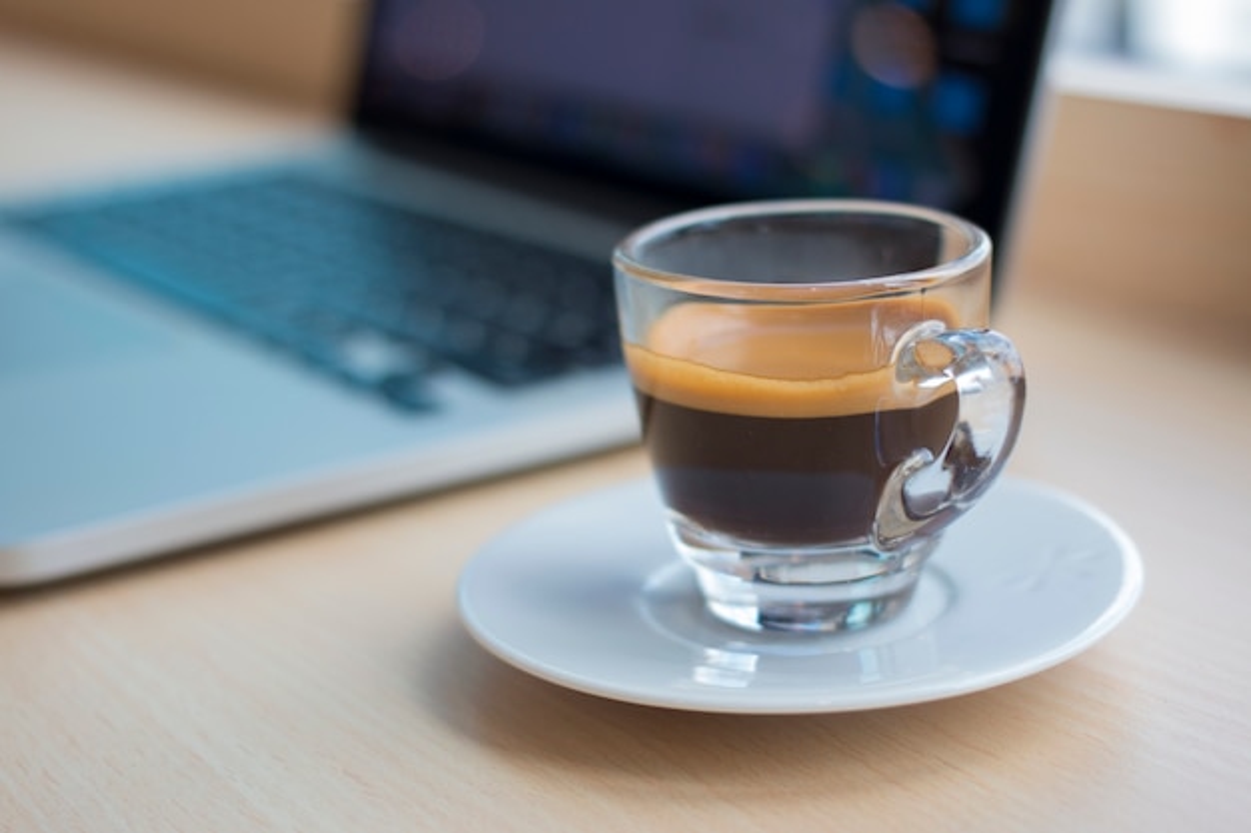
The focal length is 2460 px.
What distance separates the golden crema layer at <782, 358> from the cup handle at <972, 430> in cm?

3.5

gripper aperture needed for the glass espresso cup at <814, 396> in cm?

6.6

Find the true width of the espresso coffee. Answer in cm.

5.3

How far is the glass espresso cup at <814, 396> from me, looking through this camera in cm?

41.5

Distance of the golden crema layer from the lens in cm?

41.6

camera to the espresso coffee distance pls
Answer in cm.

41.8

